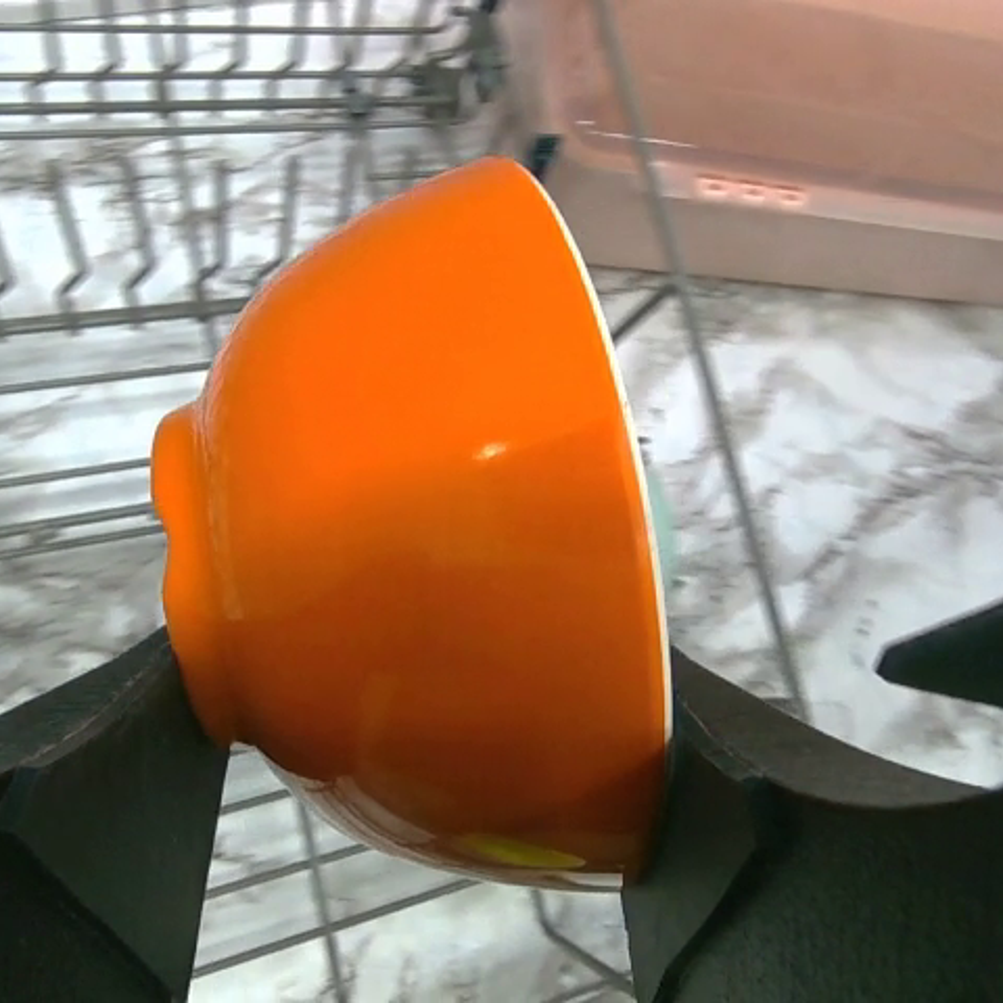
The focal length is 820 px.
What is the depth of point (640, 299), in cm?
47.3
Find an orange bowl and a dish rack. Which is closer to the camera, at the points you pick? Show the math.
Orange bowl: at (416, 611), depth ≈ 9.6 cm
Dish rack: at (40, 197), depth ≈ 39.1 cm
Comparison: 9.6 < 39.1
Closer: orange bowl
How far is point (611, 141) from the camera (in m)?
0.343
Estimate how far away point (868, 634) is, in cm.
46.2
